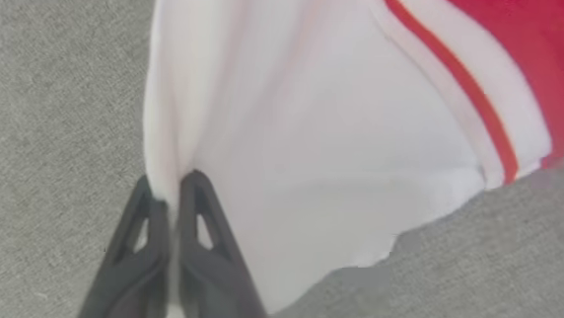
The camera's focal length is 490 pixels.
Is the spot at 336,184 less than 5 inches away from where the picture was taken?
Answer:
No.
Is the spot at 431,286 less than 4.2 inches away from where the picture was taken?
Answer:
No.
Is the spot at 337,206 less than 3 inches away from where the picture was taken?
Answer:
No.
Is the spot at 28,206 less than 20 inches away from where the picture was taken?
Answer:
Yes.
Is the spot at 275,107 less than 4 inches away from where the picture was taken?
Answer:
No.
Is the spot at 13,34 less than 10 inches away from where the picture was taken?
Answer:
Yes.
